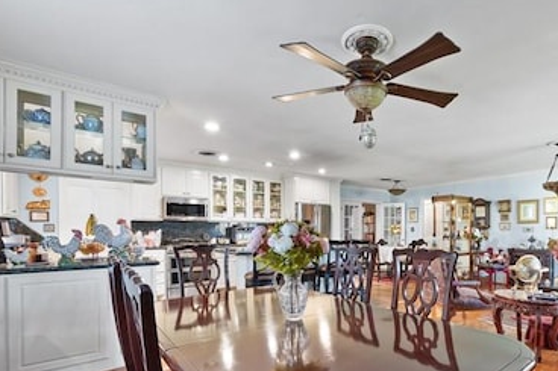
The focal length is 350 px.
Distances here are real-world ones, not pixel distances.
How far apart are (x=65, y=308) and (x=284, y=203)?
177 inches

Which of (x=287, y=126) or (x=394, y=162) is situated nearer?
(x=287, y=126)

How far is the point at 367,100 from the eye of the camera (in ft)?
6.69

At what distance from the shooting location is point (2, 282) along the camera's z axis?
2.78 meters

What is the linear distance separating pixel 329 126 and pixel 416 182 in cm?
464

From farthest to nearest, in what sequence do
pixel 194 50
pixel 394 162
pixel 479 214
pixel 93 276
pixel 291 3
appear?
1. pixel 479 214
2. pixel 394 162
3. pixel 93 276
4. pixel 194 50
5. pixel 291 3

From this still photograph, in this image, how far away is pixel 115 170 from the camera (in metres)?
3.34

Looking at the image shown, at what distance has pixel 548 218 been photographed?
557 cm

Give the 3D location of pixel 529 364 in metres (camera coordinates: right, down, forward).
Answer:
(0.84, 0.60, 0.95)

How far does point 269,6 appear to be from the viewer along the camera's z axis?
6.65 feet

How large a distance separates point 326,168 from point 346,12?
4560 millimetres

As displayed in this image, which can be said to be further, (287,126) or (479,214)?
(479,214)

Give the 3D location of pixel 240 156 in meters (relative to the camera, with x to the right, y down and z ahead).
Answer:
(-0.50, -0.39, 5.72)

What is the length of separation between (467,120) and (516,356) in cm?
302

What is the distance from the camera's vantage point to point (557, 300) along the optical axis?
2345mm

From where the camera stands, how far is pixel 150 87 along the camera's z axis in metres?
3.25

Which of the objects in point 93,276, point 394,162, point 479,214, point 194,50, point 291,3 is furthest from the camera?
point 479,214

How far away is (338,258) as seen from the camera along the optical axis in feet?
8.26

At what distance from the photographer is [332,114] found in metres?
3.61

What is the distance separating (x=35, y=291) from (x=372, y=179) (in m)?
6.06

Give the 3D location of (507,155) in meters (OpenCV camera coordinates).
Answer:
(3.48, -0.48, 4.82)

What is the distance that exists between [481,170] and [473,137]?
2.50 m

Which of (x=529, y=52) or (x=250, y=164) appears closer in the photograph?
(x=529, y=52)
